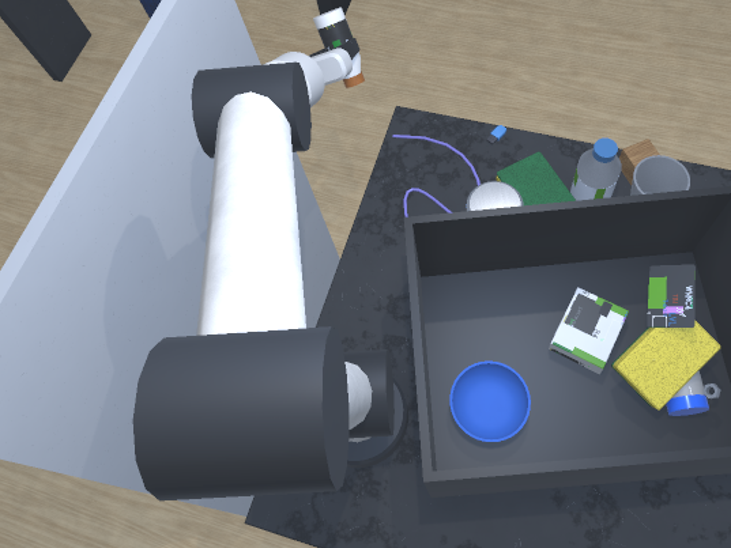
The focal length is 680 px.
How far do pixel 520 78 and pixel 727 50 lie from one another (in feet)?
2.210

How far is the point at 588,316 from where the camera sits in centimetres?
87.2

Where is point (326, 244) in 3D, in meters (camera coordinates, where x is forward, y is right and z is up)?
(1.691, -0.098, 0.076)

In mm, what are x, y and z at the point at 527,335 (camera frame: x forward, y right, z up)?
(901, 217, -82)

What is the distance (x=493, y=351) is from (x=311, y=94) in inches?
16.09

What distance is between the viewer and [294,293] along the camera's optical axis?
47.1cm

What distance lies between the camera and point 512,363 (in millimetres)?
890

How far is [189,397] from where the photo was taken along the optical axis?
1.247 feet

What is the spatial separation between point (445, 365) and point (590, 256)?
24.9 centimetres

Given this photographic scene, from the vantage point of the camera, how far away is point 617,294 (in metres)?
0.906

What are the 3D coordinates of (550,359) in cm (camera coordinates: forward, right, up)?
(88.5, 24.3, -11.2)

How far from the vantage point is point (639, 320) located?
2.914 ft

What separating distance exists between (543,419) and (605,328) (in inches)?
5.55

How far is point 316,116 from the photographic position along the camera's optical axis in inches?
85.58

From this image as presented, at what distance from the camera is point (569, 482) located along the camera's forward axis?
0.777 metres

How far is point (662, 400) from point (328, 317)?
1.453 feet

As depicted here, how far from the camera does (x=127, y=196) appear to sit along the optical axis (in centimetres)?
86.5
